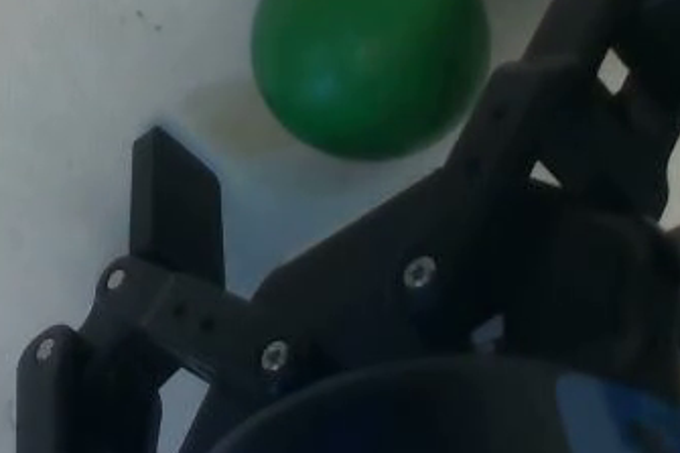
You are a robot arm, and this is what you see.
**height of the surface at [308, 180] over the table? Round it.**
0 inches.

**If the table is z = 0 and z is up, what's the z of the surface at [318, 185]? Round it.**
0 inches.

